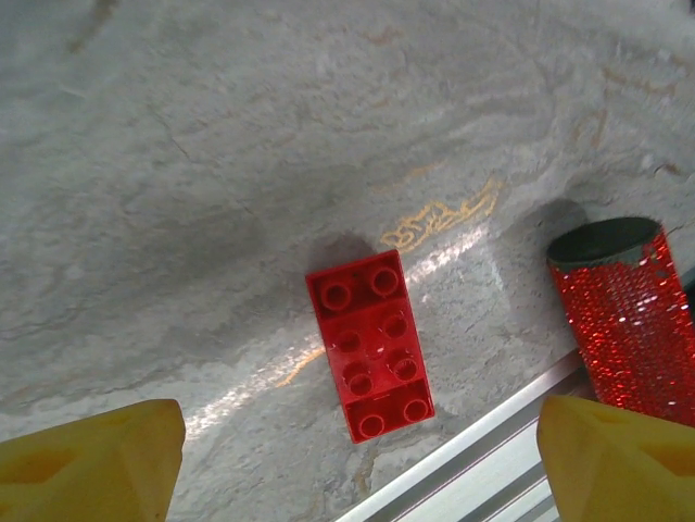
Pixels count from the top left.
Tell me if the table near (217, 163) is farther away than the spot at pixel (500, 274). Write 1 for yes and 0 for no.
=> 0
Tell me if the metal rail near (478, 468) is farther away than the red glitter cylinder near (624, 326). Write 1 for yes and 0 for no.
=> 1
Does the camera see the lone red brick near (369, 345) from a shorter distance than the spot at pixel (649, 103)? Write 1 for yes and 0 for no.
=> 1
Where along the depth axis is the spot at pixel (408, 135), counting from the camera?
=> 0.153 meters.
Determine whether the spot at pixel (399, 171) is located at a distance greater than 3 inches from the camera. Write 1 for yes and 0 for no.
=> 1
